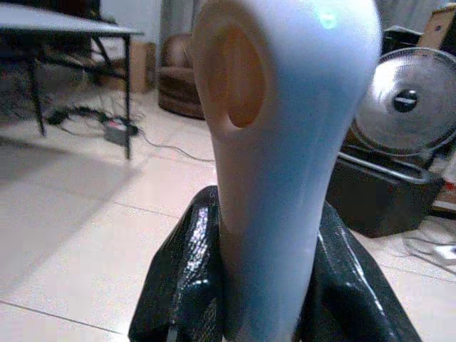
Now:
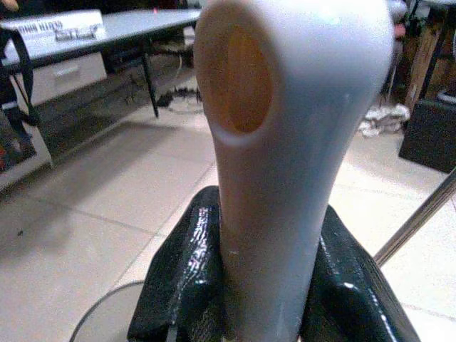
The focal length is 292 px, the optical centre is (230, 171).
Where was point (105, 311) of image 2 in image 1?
out of view
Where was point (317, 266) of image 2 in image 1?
on the gripper
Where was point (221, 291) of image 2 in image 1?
on the gripper
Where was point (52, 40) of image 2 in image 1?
out of view
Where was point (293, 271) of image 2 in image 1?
on the gripper
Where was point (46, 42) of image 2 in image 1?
out of view
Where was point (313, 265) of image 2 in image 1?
on the gripper
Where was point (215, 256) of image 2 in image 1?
on the gripper
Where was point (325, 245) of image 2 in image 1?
on the gripper
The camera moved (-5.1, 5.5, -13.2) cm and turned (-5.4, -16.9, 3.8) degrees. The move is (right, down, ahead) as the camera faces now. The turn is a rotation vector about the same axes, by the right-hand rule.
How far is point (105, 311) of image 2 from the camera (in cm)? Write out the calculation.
Match in image 1: out of view, so can't triangulate
Estimated depth ≈ 58.5 cm
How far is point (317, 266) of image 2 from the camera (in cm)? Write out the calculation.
Match in image 1: it moves with the camera, so can't triangulate
Estimated depth ≈ 6.1 cm
